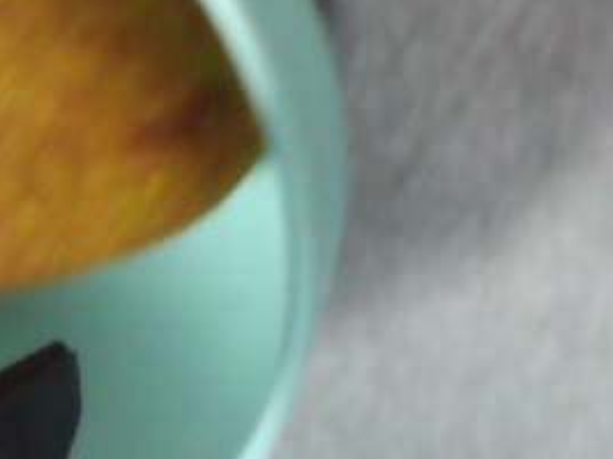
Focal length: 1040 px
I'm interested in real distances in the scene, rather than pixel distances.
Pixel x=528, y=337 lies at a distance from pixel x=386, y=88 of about 49 mm.
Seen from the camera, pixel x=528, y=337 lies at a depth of 176 mm.
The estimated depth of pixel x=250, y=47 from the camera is 109 mm.
